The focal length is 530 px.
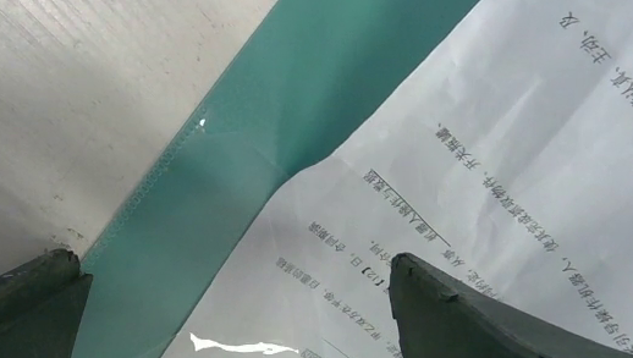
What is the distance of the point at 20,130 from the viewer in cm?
12.5

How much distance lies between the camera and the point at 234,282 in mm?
182

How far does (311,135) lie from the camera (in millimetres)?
183

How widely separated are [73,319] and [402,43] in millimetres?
143

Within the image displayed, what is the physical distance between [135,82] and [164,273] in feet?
0.20

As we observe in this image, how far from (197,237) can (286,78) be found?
5.8 centimetres

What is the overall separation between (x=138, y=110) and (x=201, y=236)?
0.05 m

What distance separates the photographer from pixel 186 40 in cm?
14.6

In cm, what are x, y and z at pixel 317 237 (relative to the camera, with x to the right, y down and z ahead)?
(0.0, 2.2, 19.9)

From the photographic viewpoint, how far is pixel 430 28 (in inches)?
7.97

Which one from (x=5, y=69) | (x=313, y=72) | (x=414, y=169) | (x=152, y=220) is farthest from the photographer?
(x=414, y=169)

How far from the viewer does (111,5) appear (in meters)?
0.13

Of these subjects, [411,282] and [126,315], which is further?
[126,315]

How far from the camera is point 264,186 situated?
0.18 meters

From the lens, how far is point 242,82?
0.16 m

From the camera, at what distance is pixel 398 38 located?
0.19m

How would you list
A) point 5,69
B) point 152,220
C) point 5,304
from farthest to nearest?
point 152,220, point 5,69, point 5,304

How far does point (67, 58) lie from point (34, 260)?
51mm

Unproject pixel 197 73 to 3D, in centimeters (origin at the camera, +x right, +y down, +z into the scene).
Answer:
(-3.4, -3.0, 15.0)

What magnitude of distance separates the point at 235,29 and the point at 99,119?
0.05 meters

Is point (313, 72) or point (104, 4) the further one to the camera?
point (313, 72)

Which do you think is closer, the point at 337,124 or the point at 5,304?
the point at 5,304

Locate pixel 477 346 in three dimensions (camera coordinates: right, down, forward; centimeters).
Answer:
(2.7, 2.9, 9.3)
